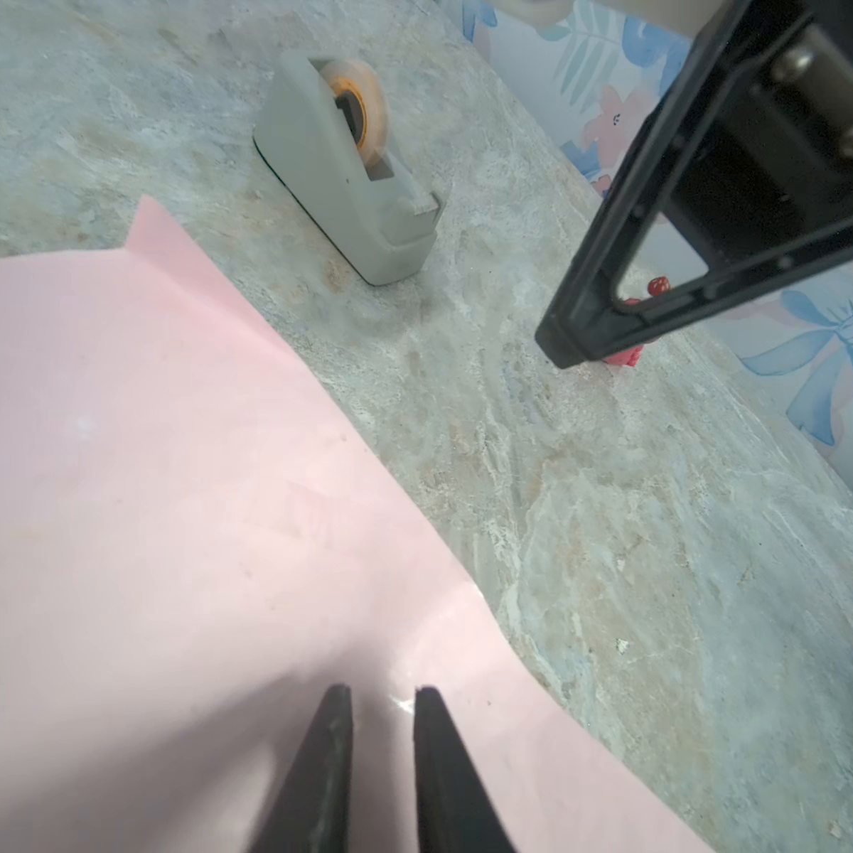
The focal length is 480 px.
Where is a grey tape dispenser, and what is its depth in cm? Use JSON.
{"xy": [341, 161], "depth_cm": 25.3}
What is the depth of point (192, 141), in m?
0.261
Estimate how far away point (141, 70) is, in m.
0.268
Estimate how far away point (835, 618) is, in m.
0.344
